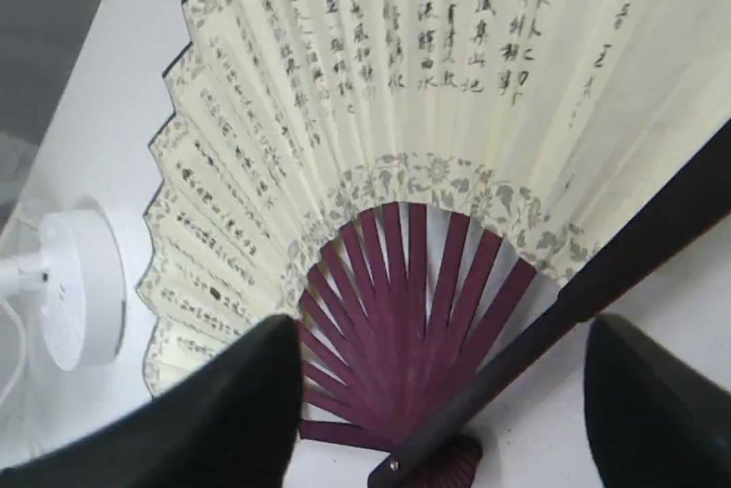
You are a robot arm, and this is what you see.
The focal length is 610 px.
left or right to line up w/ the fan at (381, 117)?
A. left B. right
A.
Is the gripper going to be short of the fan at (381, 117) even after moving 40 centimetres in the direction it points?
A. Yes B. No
B.
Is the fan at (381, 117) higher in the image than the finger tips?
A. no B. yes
B.
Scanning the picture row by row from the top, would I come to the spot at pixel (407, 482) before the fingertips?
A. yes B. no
B.
